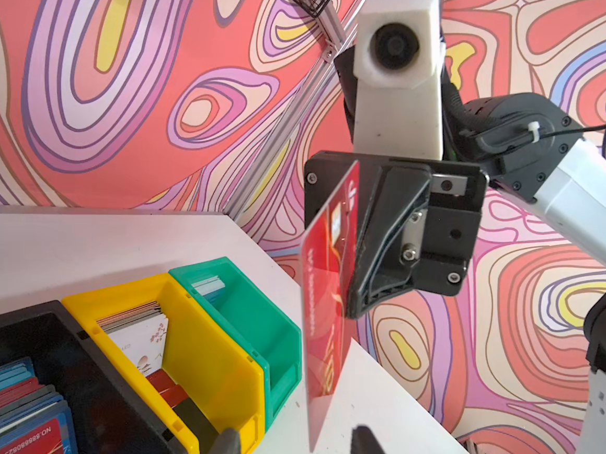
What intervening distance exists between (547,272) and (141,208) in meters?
0.782

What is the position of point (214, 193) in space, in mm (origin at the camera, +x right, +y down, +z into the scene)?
(-203, -69, 804)

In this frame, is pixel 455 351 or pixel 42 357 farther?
pixel 455 351

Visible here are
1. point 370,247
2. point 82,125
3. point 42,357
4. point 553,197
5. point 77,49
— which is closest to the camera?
point 370,247

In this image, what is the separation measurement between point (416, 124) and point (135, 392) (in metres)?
0.240

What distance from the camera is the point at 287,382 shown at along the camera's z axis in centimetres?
42.2

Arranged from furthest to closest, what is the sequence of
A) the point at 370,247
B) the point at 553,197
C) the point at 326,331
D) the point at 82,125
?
the point at 82,125 → the point at 553,197 → the point at 370,247 → the point at 326,331

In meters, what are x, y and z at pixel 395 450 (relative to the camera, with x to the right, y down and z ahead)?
(0.142, 0.322, 0.522)

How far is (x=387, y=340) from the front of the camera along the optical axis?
79.0 centimetres

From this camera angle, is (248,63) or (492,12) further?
(492,12)

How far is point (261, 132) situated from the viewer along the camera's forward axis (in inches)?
32.23

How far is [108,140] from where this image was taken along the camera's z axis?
50.4 centimetres

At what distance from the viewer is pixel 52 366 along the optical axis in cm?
24.4

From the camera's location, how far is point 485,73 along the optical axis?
72.7cm

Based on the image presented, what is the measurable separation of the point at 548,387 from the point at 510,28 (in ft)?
2.174

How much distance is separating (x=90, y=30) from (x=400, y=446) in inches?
26.83

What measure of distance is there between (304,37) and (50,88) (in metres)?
0.498

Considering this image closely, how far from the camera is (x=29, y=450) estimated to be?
0.664 ft

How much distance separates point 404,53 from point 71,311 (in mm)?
268

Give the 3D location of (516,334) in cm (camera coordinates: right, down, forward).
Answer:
(43.0, 20.6, 70.7)

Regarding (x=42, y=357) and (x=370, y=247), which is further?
(x=42, y=357)

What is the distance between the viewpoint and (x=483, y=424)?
72.7 centimetres

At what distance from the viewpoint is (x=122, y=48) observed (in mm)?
450
